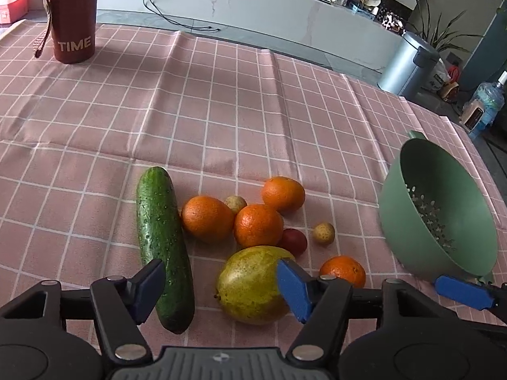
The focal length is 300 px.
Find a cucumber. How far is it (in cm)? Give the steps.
Position in the image: (161, 239)
Endpoints: (141, 255), (185, 246)
Size in pixels = √((185 − 141)² + (255 − 246)²) = 45 px
Actual size ≈ 3.6 cm
Depth = focal length × actual size ÷ size in pixels = 300 × 3.6 ÷ 45 = 24.0 cm
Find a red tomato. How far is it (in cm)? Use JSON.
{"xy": [294, 241], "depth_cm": 27.2}
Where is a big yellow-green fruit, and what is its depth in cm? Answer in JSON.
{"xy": [249, 296], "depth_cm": 20.3}
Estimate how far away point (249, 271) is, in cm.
20.8
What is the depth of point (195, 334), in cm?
22.3
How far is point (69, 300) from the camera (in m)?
0.088
